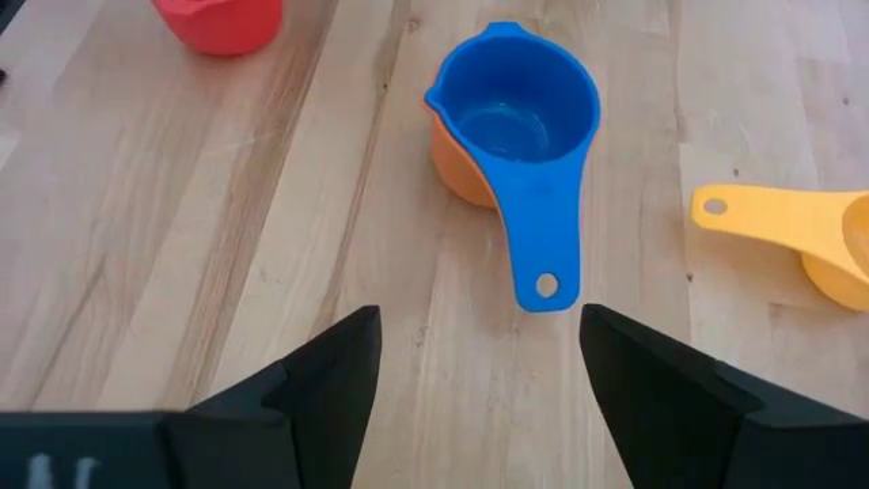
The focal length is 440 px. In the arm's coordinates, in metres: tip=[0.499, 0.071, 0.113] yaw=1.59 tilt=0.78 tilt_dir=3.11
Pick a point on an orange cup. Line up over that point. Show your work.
Orange cup: pixel (448, 162)
Going straight down, the gripper lands at: (445, 380)
Offset right in the picture ≈ -0.001 m
Offset up in the picture ≈ 0.100 m
Picture right, in the arm's axes = (cos(yaw), sin(yaw)) = (cos(1.59), sin(1.59)) = (-0.019, 1.000)
Picture up, in the arm's axes = (-sin(yaw), cos(yaw)) = (-1.000, -0.019)
Move = offset right × picture right + offset up × picture up = -0.001 × (-0.019, 1.000) + 0.100 × (-1.000, -0.019) = (-0.100, -0.003) m
Goal = tip + move = (0.499, 0.071) + (-0.100, -0.003) = (0.399, 0.068) m
Distance to move = √((-0.100)² + (-0.003)²) = 0.100 m
Already lined up (within 0.02 m)? 0.100 ≥ 0.02, so no
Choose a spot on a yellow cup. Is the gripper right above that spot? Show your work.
Yellow cup: pixel (803, 238)
Going straight down, the gripper lands at: (445, 380)
Offset right in the picture ≈ 0.179 m
Offset up in the picture ≈ 0.069 m
Picture right, in the arm's axes = (cos(yaw), sin(yaw)) = (cos(1.59), sin(1.59)) = (-0.019, 1.000)
Picture up, in the arm's axes = (-sin(yaw), cos(yaw)) = (-1.000, -0.019)
Move = offset right × picture right + offset up × picture up = 0.179 × (-0.019, 1.000) + 0.069 × (-1.000, -0.019) = (-0.072, 0.178) m
Goal = tip + move = (0.499, 0.071) + (-0.072, 0.178) = (0.427, 0.249) m
Distance to move = √((-0.072)² + 0.178²) = 0.192 m
Lined up (within 0.02 m)? 0.192 ≥ 0.02, so no
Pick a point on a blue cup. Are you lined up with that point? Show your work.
Blue cup: pixel (516, 116)
Going straight down, the gripper lands at: (445, 380)
Offset right in the picture ≈ 0.040 m
Offset up in the picture ≈ 0.145 m
Picture right, in the arm's axes = (cos(yaw), sin(yaw)) = (cos(1.59), sin(1.59)) = (-0.019, 1.000)
Picture up, in the arm's axes = (-sin(yaw), cos(yaw)) = (-1.000, -0.019)
Move = offset right × picture right + offset up × picture up = 0.040 × (-0.019, 1.000) + 0.145 × (-1.000, -0.019) = (-0.146, 0.037) m
Goal = tip + move = (0.499, 0.071) + (-0.146, 0.037) = (0.353, 0.108) m
Distance to move = √((-0.146)² + 0.037²) = 0.151 m
Lined up (within 0.02 m)? 0.151 ≥ 0.02, so no
